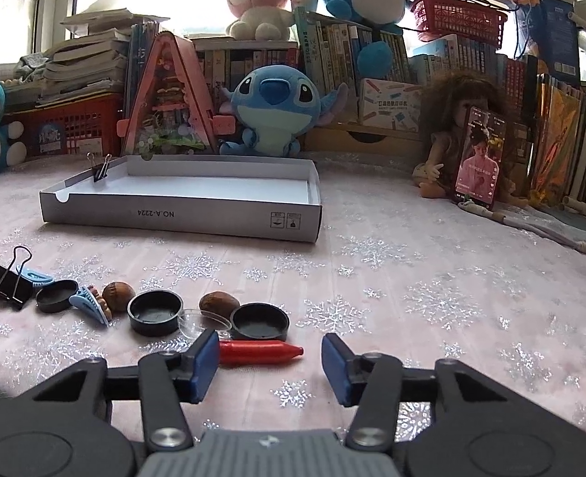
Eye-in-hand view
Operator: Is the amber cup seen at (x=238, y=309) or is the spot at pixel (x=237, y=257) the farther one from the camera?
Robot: not found
Operator: Where in the image can you see a doll?
Robot: (x=460, y=136)
Operator: Where in the image do you see a black cap, and how far from the camera (in millimeters)?
Robot: (x=259, y=322), 196 mm
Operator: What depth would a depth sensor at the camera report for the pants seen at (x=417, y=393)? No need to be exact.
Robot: pants not visible
Operator: At which pixel can you see a nut, and how far away, in millimeters?
Robot: (x=118, y=292), 192 mm
